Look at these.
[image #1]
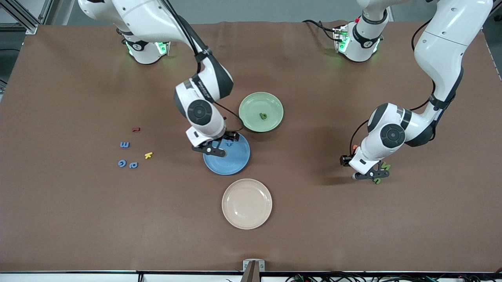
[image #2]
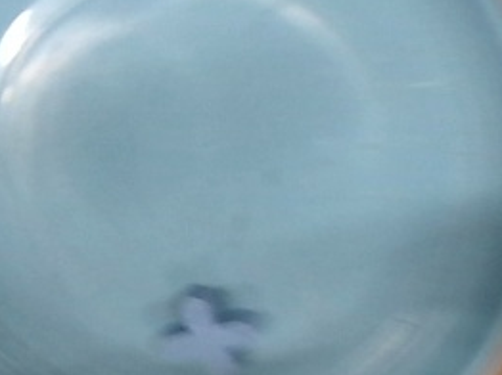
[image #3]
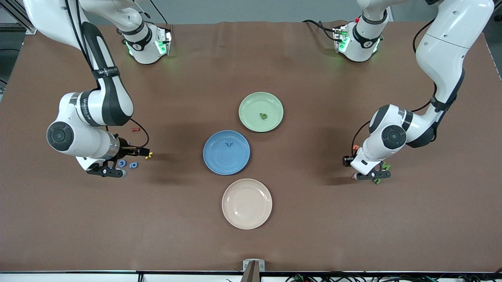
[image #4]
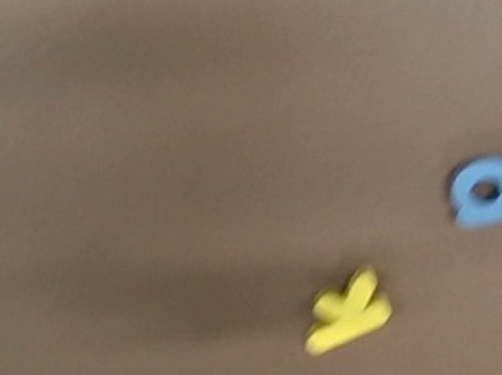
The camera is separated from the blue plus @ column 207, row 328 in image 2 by 9 inches.
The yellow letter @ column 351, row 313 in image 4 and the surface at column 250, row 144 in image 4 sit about 3 inches from each other.
